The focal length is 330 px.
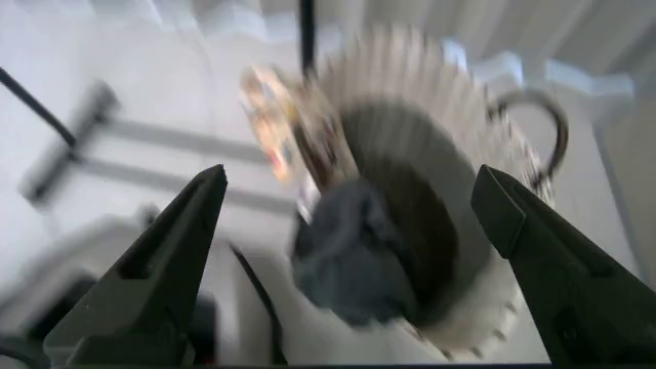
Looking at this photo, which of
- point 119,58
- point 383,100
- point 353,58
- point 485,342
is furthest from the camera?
point 119,58

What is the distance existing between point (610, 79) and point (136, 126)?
1.595 meters

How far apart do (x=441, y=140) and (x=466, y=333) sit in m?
0.381

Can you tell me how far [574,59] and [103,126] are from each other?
5.090ft

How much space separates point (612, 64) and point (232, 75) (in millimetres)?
1271

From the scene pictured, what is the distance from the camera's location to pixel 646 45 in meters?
1.010

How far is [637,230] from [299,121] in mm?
1009

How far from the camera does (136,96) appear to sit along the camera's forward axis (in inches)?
42.90

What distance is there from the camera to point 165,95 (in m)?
1.093

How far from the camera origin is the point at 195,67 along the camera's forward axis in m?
1.158

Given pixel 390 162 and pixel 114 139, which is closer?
pixel 390 162

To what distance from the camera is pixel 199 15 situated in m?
1.196

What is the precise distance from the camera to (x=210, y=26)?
1.235 metres

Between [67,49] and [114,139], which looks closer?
[114,139]

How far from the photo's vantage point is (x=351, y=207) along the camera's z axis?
333mm

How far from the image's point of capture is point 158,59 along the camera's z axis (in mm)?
1169

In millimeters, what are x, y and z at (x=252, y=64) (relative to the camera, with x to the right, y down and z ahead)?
(-259, -427, 1169)

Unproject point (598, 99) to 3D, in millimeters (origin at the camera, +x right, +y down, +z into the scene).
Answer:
(955, -295, 1142)

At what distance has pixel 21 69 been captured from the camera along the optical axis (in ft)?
3.680

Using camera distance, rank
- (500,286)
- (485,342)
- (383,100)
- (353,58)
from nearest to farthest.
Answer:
1. (485,342)
2. (500,286)
3. (353,58)
4. (383,100)

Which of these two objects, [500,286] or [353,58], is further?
[353,58]

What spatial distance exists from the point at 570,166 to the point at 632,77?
44.1 centimetres

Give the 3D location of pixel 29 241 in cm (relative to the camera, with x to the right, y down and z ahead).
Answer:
(-76.7, 14.8, 84.3)
